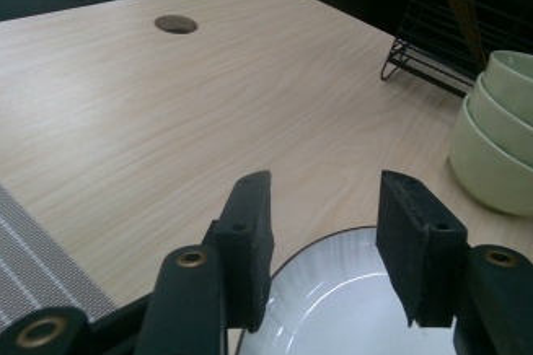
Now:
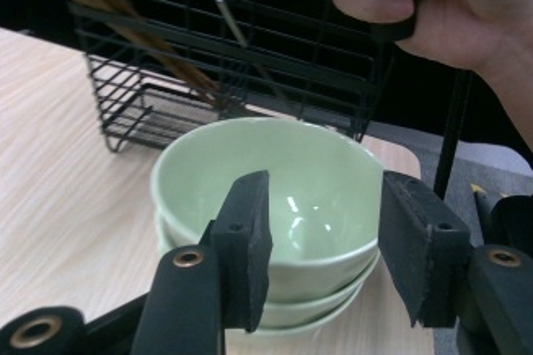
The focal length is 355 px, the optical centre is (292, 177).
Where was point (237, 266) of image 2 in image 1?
on the gripper
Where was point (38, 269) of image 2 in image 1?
[348, 126]
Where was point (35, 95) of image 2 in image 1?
[328, 34]
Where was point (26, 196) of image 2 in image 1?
[334, 87]
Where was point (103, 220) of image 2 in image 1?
[382, 114]
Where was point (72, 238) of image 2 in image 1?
[365, 117]
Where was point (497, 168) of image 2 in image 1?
out of view
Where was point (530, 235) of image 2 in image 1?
out of view
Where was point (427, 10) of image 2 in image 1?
out of view
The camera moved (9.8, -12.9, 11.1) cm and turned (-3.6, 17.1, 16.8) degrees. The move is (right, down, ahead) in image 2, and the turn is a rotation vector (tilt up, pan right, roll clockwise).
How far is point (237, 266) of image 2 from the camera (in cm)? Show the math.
In image 1: it moves with the camera, so can't triangulate
Depth ~ 6.9 cm
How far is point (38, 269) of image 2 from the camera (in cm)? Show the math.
In image 1: (348, 126)
Lens distortion: small
With the camera's turn undone = (348, 126) rotated by (3.6, -17.1, -16.8) degrees = (222, 104)
Disparity in x = 222 - 38 = 184 px
Pixels from centre = 222 - 292 = -70 px
Depth = (focal length * move right - pixels from centre * move ahead) / disparity = (355 * 9.8 - (-70) * 11.1) / 184 = (3479 - (-777)) / 184 = 4256 / 184 = 23.1 cm
